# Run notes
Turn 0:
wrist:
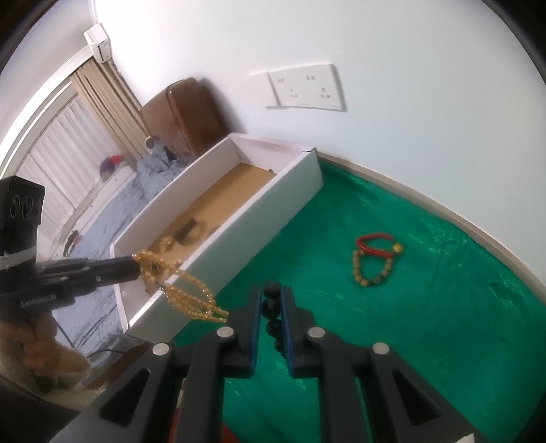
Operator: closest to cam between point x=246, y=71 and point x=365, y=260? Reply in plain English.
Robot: Point x=365, y=260 is closest.
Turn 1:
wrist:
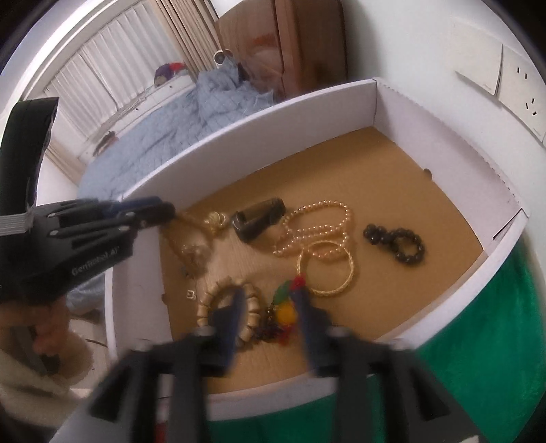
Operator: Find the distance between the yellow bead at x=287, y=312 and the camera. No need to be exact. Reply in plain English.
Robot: Its depth is about 22 centimeters.
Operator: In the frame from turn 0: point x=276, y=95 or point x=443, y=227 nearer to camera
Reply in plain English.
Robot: Point x=443, y=227 is nearer the lens.
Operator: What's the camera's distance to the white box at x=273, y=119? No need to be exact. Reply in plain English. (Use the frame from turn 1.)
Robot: 27 centimeters.
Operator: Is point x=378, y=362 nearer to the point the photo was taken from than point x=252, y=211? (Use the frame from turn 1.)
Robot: Yes.
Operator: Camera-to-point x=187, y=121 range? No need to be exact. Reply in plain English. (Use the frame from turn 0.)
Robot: I'd estimate 59 centimeters.
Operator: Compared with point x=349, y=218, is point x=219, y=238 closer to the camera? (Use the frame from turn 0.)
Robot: Yes.
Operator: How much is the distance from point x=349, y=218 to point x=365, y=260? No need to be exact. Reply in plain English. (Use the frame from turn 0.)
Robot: It's about 9 centimeters.
